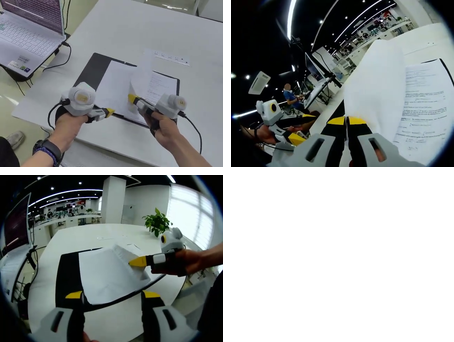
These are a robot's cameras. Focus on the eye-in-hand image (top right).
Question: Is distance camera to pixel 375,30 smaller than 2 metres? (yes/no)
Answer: no

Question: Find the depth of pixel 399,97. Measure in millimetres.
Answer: About 153 millimetres.

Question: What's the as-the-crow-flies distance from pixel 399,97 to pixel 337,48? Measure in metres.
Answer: 5.822 metres or so.

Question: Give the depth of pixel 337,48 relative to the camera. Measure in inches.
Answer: Pixel 337,48 sits about 203.4 inches away.

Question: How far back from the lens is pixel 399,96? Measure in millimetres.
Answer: Roughly 156 millimetres.

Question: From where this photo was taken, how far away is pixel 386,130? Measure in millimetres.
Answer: That's 118 millimetres.

